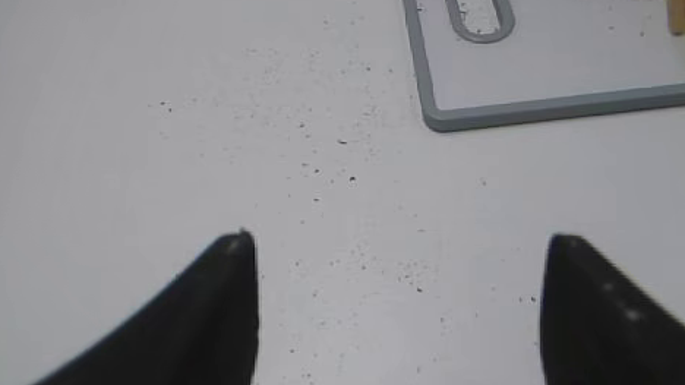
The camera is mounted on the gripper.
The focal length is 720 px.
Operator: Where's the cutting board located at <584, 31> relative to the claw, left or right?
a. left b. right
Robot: b
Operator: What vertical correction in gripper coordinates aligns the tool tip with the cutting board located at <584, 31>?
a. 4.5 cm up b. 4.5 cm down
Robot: b
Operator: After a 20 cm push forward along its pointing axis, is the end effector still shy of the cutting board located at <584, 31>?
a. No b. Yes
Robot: b
